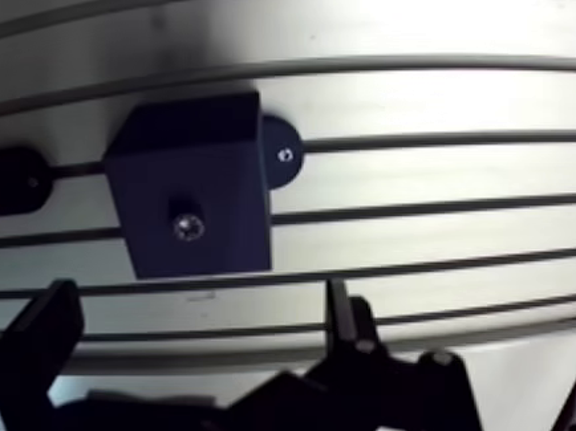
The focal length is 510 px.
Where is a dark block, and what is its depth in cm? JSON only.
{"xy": [182, 158], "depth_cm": 22.9}
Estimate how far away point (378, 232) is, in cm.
34.0
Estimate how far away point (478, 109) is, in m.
0.290
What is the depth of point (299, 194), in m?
0.321
